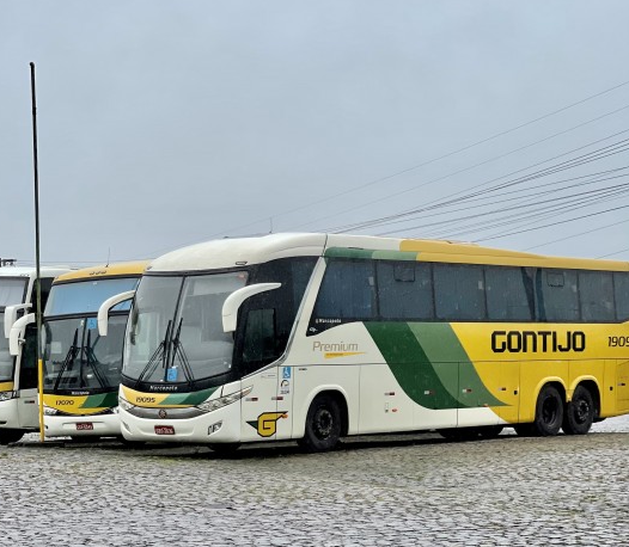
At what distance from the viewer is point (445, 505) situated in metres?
15.5

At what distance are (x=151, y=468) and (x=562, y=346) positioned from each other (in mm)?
13833

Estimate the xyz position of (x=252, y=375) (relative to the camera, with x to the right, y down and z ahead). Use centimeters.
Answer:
(-98, 163, 2369)

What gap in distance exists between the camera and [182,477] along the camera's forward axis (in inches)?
747

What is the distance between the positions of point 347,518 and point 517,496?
132 inches

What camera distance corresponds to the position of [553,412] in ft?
104

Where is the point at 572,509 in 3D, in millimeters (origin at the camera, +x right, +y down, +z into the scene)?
(2624, 2405, 15243)

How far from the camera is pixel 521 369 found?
30552 mm

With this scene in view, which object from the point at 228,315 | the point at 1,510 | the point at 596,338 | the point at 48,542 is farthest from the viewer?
the point at 596,338

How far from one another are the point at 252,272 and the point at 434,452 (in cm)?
470

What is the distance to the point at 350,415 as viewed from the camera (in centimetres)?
2593

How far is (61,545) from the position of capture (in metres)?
12.0

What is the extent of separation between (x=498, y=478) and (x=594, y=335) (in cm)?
1364

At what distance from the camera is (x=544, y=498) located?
649 inches

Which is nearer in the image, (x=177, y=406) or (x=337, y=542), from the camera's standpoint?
(x=337, y=542)

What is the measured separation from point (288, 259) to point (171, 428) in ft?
11.3

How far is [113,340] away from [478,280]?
24.0 feet

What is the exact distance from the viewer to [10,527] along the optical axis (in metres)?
13.2

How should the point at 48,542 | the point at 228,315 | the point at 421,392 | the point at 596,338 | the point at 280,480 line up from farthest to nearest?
the point at 596,338 > the point at 421,392 > the point at 228,315 > the point at 280,480 > the point at 48,542

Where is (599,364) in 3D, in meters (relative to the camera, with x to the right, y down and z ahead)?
(6.26, 2.01, 32.82)

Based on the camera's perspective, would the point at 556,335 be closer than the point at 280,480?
No

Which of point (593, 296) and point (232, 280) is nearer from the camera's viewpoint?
point (232, 280)

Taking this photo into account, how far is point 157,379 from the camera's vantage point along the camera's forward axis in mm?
23882
